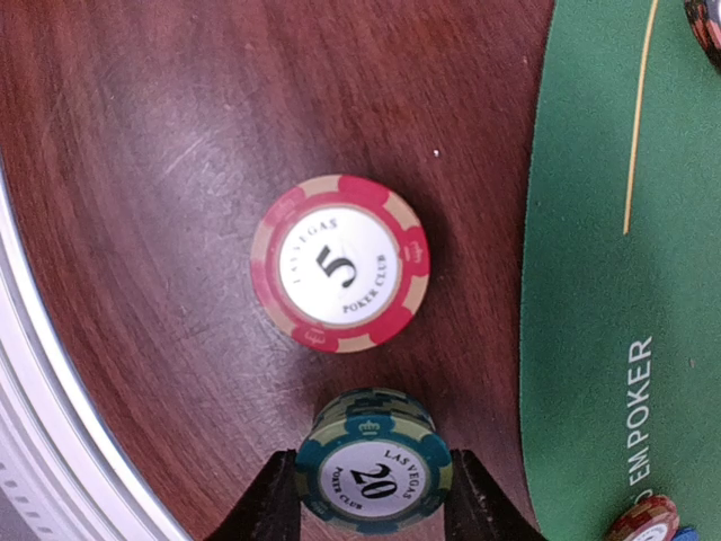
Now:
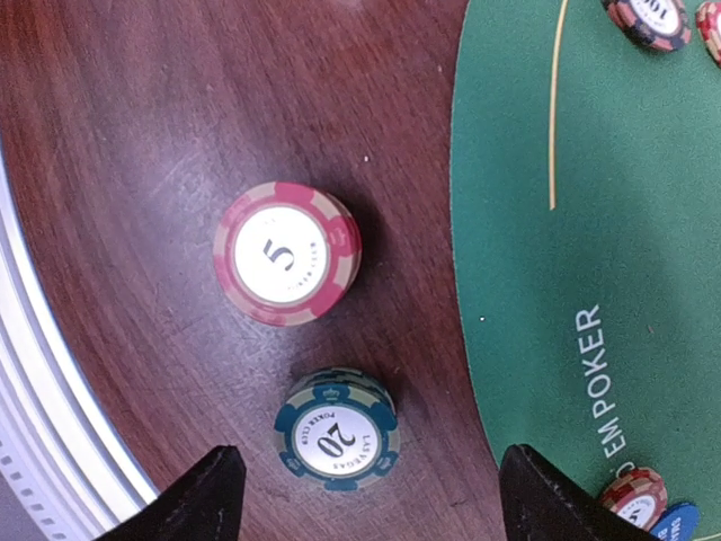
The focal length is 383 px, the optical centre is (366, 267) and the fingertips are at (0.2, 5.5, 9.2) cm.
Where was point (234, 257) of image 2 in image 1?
[279, 264]
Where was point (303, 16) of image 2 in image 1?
out of view
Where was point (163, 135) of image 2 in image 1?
[187, 99]
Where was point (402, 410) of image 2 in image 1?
[443, 436]
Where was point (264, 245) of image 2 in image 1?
[318, 253]
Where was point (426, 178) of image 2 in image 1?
[501, 184]
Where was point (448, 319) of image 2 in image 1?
[506, 343]
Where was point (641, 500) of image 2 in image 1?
[656, 528]
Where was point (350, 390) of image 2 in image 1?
[395, 421]
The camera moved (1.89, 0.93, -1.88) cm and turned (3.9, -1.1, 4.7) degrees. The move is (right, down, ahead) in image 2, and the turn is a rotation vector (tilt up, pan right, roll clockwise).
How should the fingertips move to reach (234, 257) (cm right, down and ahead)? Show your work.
In image 1: (279, 264)
Lens distortion: small
With the camera's turn undone = (279, 264) rotated by (-3.9, 1.1, -4.7) degrees = (288, 297)
Disparity in x = 288 - 234 = 54 px
Pixels from centre = 288 - 366 = -78 px
Depth = (focal length × move right - pixels from centre × move ahead) / disparity = (383 × 1.89 - (-78) × (-1.88)) / 54 = (723.87 - 146.64) / 54 = 577.23 / 54 = 10.7 cm
Right of the camera = (x - centre x) × depth / focal length = (234 - 366) × 10.7 / 383 = -3.7 cm
Down from the camera = (y - centre y) × depth / focal length = (257 - 267) × 10.7 / 383 = -0.3 cm
From the fingertips = (right, down, depth) - fingertips = (-3.7, -0.3, 10.7) - (0.2, 5.5, 9.2) = (-3.9, -5.8, 1.5) cm
Would closing now pinch that exact spot? no
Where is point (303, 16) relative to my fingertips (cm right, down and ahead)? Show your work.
In image 1: out of view, so can't triangulate
Depth by eye ≈ 11.7 cm
Right of the camera ≈ -2.3 cm
Down from the camera ≈ -9.1 cm
From the fingertips = (right, down, depth) - fingertips = (-2.3, -9.1, 11.7) - (0.2, 5.5, 9.2) = (-2.5, -14.6, 2.5) cm
Would closing now pinch that exact spot? no
